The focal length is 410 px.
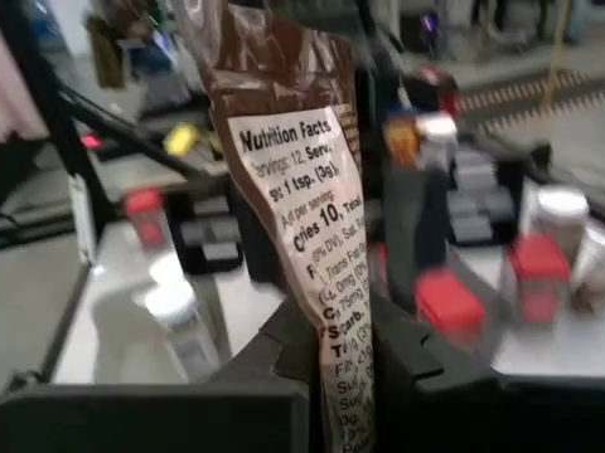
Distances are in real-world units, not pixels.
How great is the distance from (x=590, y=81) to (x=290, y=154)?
15.156ft

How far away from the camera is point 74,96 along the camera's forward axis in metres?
0.662

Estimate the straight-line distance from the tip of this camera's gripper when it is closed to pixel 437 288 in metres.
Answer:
0.293

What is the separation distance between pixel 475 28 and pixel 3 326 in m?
5.313

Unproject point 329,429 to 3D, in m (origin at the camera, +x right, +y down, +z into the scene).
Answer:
(0.005, 0.038, 0.075)

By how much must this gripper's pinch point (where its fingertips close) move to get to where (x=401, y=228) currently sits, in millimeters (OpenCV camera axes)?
(36, -18, 75)

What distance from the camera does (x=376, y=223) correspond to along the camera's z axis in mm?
204

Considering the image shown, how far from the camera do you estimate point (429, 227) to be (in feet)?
0.612

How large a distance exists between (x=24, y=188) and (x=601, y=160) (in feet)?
13.608

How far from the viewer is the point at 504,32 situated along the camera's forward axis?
4.634 metres

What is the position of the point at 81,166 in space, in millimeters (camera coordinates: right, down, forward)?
(-381, -103, 687)

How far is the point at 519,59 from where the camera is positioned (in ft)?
14.595

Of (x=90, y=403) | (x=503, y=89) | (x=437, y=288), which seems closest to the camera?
(x=90, y=403)

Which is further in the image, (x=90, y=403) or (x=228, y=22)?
(x=228, y=22)

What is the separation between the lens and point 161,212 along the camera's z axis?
0.650 meters

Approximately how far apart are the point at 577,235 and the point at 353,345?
0.455m

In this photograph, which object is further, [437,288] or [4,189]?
[4,189]

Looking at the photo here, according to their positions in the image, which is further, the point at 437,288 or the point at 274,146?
the point at 437,288

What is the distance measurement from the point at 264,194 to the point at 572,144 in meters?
3.314

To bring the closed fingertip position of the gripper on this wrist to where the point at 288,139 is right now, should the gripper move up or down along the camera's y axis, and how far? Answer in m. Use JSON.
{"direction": "up", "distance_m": 0.034}

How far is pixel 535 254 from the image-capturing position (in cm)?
40.2

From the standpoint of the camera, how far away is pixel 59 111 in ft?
2.105

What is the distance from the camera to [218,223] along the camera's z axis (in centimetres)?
21.4

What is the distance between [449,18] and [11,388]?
16.503 feet

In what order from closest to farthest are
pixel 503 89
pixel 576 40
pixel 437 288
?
pixel 437 288 → pixel 503 89 → pixel 576 40

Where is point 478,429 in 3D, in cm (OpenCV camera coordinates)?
(2.0, 2.3, 4.6)

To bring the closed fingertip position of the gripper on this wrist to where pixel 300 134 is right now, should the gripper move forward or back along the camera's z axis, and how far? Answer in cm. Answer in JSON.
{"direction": "back", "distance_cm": 3.7}
